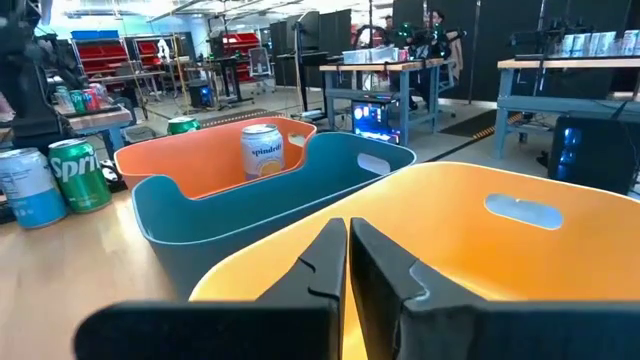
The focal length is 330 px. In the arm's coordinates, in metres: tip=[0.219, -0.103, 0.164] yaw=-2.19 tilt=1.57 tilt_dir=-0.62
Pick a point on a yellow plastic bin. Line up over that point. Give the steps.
Yellow plastic bin: pixel (500, 251)
Where the gripper would land: below the image
Gap right in the image ≈ 0.133 m
Gap up in the image ≈ 0.141 m
Image right, in the arm's axes = (cos(yaw), sin(yaw)) = (cos(-2.19), sin(-2.19)) = (-0.580, -0.814)
Image up, in the arm's axes = (-sin(yaw), cos(yaw)) = (0.814, -0.580)
Move = gap right * image right + gap up * image up = 0.133 * (-0.580, -0.814) + 0.141 * (0.814, -0.580) = (0.038, -0.190) m
Goal = tip + move = (0.219, -0.103) + (0.038, -0.190) = (0.257, -0.293) m
Length of the move = sqrt(0.038^2 + (-0.190)^2) = 0.194 m
Already lined up (within 0.02 m)? 0.194 >= 0.02, so no
